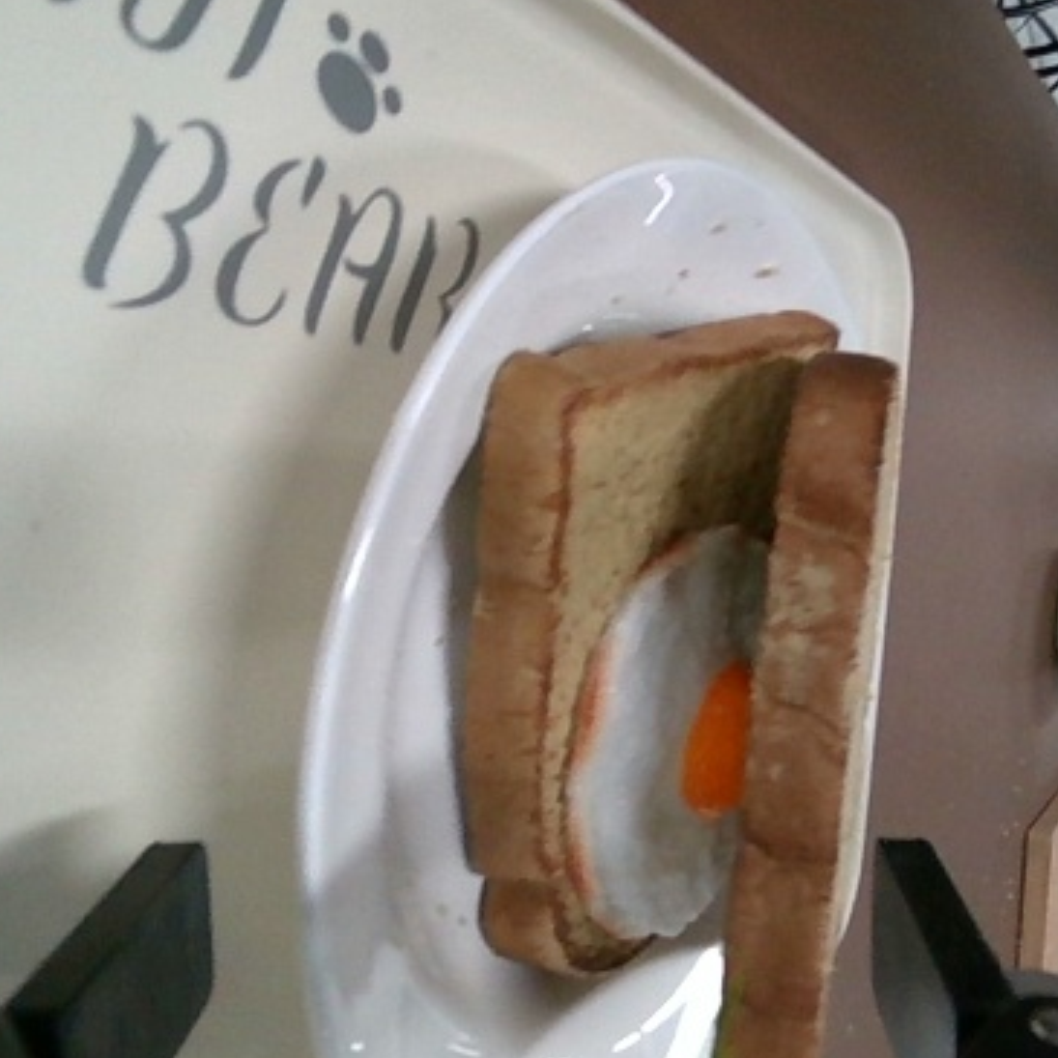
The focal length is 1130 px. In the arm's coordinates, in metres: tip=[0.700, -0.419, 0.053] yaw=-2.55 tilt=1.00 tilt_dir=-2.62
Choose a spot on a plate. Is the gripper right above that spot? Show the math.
Plate: at (436, 1027)
Spot straight below the gripper: (294, 779)
Offset right in the picture ≈ 0.019 m
Offset up in the picture ≈ -0.055 m
Picture right, in the arm's axes = (cos(yaw), sin(yaw)) = (cos(-2.55), sin(-2.55)) = (-0.830, -0.558)
Picture up, in the arm's axes = (-sin(yaw), cos(yaw)) = (0.558, -0.830)
Move = offset right · picture right + offset up · picture up = 0.019 · (-0.830, -0.558) + (-0.055) · (0.558, -0.830) = (-0.046, 0.035) m
Goal = tip + move = (0.700, -0.419) + (-0.046, 0.035) = (0.654, -0.384) m
Distance to move = √((-0.046)² + 0.035²) = 0.058 m
Lined up (within 0.02 m)? 0.058 ≥ 0.02, so no
